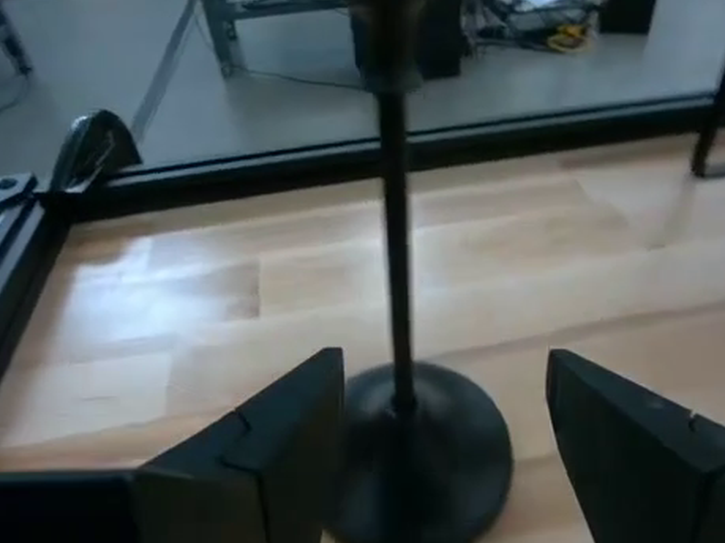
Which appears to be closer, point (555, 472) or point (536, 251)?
point (555, 472)

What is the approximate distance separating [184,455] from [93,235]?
0.26 meters

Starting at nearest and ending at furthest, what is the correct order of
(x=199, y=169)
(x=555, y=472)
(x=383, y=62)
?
(x=383, y=62)
(x=555, y=472)
(x=199, y=169)

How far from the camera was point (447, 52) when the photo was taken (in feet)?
7.84

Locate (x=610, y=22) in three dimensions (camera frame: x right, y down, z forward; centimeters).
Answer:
(134.6, -135.2, 268.1)

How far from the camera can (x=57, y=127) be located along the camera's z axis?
263.1cm

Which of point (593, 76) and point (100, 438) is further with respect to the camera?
point (593, 76)

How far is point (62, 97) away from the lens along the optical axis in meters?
2.91

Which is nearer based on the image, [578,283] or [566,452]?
[566,452]

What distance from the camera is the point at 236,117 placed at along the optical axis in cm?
255.2

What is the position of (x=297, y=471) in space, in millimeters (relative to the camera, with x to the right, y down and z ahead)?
(-9, 29, 75)

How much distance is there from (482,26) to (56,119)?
227.8cm

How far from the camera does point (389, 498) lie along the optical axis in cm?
15.3

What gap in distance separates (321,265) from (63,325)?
0.12 m

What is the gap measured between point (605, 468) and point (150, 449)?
0.534 feet

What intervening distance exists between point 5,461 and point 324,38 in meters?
3.27

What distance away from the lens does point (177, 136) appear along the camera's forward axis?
8.096ft

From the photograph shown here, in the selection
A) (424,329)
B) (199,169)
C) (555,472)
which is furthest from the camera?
(199,169)

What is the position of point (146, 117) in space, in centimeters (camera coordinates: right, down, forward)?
(-107.3, -76.8, 264.6)

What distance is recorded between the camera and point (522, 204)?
27.3 cm

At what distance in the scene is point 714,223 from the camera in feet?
0.80

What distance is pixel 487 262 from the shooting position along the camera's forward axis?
0.24 m

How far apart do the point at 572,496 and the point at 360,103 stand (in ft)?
8.18
